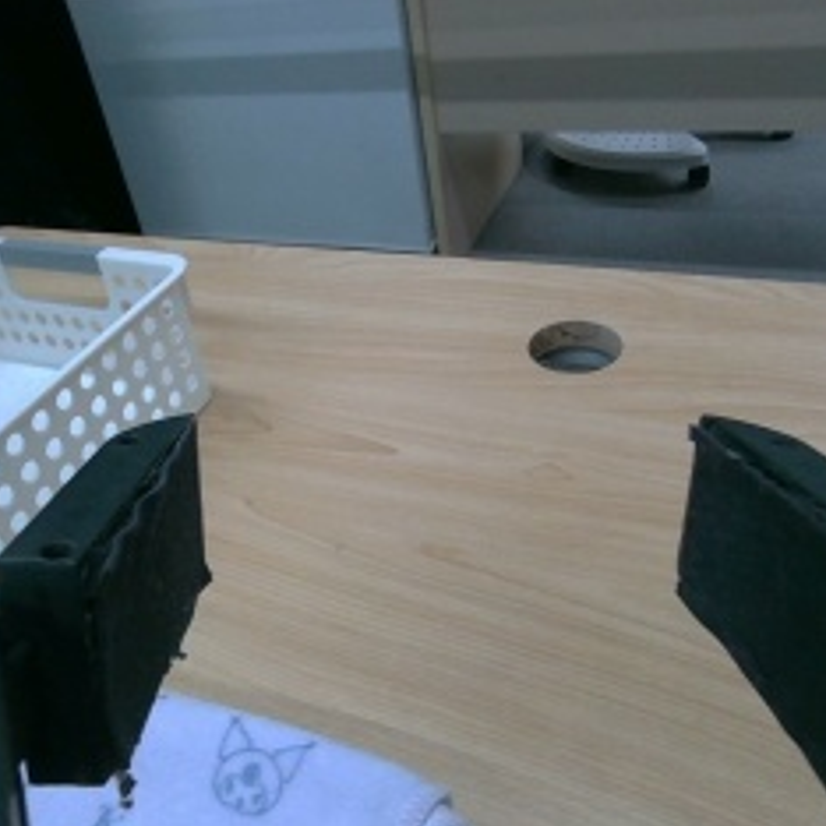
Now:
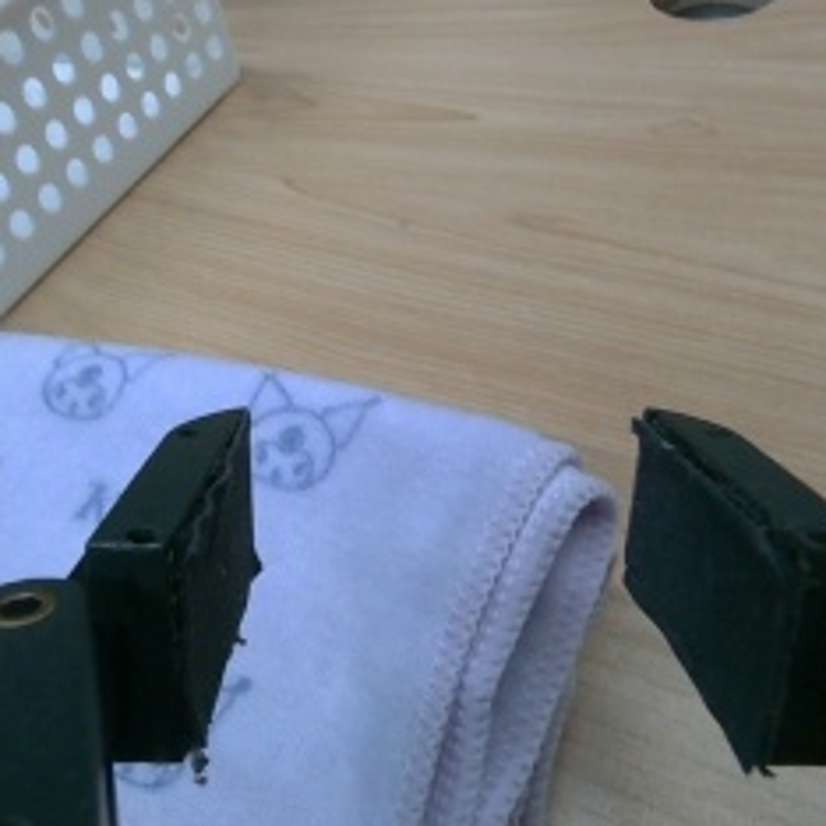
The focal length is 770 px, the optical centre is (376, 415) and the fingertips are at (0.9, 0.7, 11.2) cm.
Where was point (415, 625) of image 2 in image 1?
out of view
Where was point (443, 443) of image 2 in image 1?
[357, 783]
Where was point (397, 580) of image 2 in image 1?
out of view
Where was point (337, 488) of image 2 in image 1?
[283, 815]
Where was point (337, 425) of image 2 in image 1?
[283, 764]
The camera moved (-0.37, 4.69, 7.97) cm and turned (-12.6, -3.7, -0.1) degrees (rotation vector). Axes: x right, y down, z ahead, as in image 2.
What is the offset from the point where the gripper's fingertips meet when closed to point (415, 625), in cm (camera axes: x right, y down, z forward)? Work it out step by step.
In image 1: out of view, so can't triangulate
Estimated depth ≈ 12.7 cm
Right of the camera = (x - centre x) × depth / focal length = (415 - 376) × 12.7 / 770 = 0.6 cm
Down from the camera = (y - centre y) × depth / focal length = (625 - 415) × 12.7 / 770 = 3.5 cm
Offset = (right, down, depth) - fingertips = (0.6, 3.5, 12.7) - (0.9, 0.7, 11.2) = (-0.3, 2.8, 1.5) cm
Between the fingers? no
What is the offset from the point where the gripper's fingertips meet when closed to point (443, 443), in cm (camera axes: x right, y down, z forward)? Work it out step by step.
In image 1: (357, 783)
Lens distortion: small
Corrected for the turn = (357, 783) rotated by (12.6, 3.7, 0.1) degrees = (406, 592)
Parallax in y = 592 - 443 = 149 px
Pixels from centre = 592 - 415 = 177 px
Depth = (focal length × move down - pixels from centre × move ahead) / parallax = (770 × 4.69 - 177 × 7.97) / 149 = (3611.3 - 1410.69) / 149 = 2200.61 / 149 = 14.8 cm
Right of the camera = (x - centre x) × depth / focal length = (443 - 376) × 14.8 / 770 = 1.3 cm
Down from the camera = (y - centre y) × depth / focal length = (443 - 415) × 14.8 / 770 = 0.5 cm
Offset = (right, down, depth) - fingertips = (1.3, 0.5, 14.8) - (0.9, 0.7, 11.2) = (0.4, -0.2, 3.6) cm
Between the fingers? no
